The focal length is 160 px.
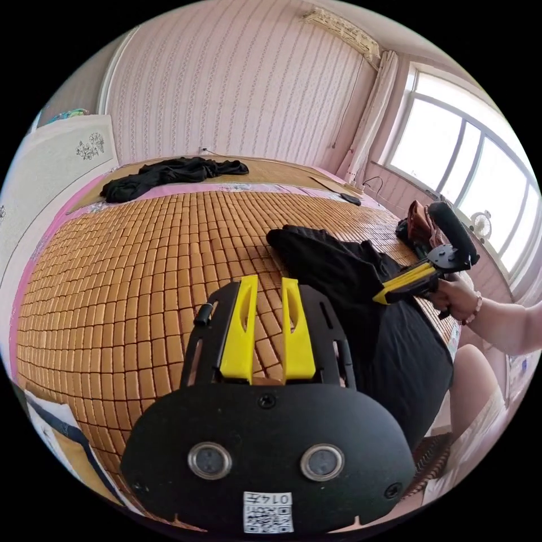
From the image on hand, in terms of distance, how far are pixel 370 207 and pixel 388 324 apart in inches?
44.28

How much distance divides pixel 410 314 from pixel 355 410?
461mm

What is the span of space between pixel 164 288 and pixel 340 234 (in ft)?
1.889

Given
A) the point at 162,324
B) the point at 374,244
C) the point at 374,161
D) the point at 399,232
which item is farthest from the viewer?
the point at 374,161

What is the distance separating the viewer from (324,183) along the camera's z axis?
1.171 meters

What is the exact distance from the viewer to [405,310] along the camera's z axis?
0.340 metres

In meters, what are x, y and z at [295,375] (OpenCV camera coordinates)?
(0.010, 0.043, 0.061)

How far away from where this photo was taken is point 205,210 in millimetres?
464

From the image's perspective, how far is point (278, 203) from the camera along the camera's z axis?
0.614 metres

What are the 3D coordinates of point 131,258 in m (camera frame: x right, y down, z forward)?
(-0.319, -0.040, 0.275)

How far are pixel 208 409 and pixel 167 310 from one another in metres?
0.238

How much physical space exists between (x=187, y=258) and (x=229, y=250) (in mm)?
95

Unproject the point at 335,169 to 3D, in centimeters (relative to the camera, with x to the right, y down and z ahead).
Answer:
(95.3, -161.2, 198.0)

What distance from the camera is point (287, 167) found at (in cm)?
132.3

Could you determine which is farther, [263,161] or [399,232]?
[263,161]

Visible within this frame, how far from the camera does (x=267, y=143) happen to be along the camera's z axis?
1.415 metres

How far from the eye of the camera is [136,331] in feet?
0.616

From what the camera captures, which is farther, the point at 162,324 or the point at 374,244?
the point at 374,244

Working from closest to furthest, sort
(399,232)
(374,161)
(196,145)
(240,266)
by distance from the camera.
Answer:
(240,266), (399,232), (196,145), (374,161)

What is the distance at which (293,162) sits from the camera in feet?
5.632

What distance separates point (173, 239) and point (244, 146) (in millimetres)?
1643

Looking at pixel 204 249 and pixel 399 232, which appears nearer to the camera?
pixel 204 249

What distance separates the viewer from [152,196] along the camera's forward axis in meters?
0.486
